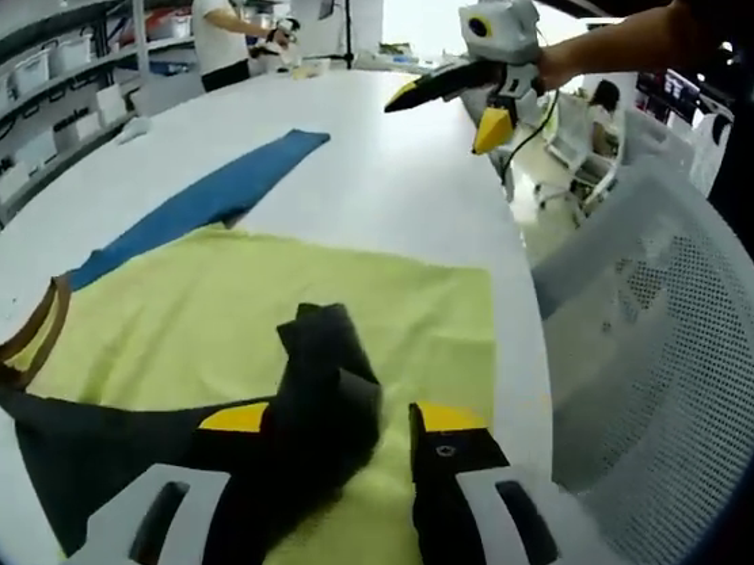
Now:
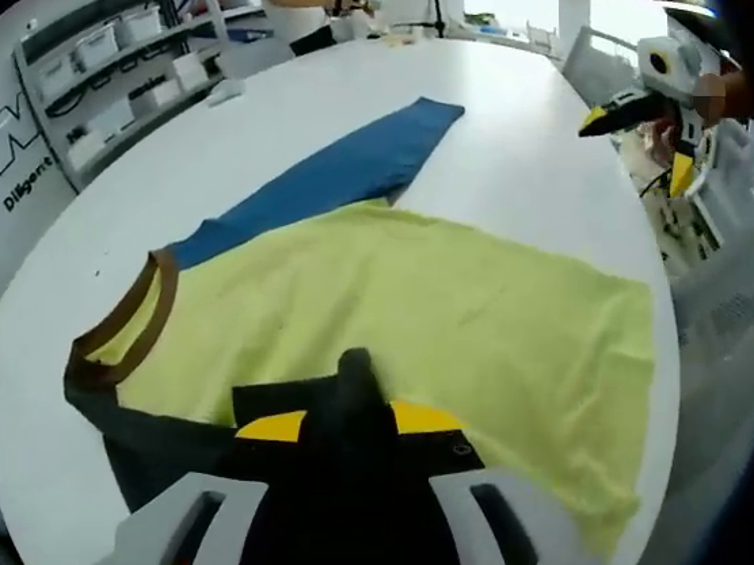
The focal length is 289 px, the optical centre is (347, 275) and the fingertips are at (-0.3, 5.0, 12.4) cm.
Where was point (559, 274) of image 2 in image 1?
[374, 271]
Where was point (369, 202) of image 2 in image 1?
[209, 227]
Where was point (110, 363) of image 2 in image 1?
[21, 369]
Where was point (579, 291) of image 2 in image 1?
[394, 284]
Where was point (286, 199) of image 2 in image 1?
[153, 229]
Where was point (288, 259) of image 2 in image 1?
[143, 279]
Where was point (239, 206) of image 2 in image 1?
[120, 237]
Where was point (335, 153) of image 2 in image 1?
[201, 187]
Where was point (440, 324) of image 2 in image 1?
[244, 321]
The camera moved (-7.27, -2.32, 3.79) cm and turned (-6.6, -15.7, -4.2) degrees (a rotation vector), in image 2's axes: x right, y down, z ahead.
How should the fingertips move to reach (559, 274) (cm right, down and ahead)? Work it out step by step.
Match in image 1: (374, 271)
Lens distortion: too large to triangulate
Depth by eye ≈ 16.8 cm
Right of the camera ≈ 15.3 cm
Down from the camera ≈ -0.1 cm
Offset = (right, down, depth) - fingertips = (15.3, -0.1, 16.8) - (-0.3, 5.0, 12.4) = (15.6, -5.1, 4.4) cm
If I closed now, would that point be between the fingertips? no
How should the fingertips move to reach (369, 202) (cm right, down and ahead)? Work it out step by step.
Match in image 1: (209, 227)
Lens distortion: too large to triangulate
Depth by eye ≈ 23.0 cm
Right of the camera = (x - centre x) · depth / focal length = (369 - 347) · 23.0 / 289 = 1.8 cm
Down from the camera = (y - centre y) · depth / focal length = (202 - 275) · 23.0 / 289 = -5.8 cm
Offset = (right, down, depth) - fingertips = (1.8, -5.8, 23.0) - (-0.3, 5.0, 12.4) = (2.1, -10.8, 10.6) cm
If I closed now, would that point be between the fingertips? no
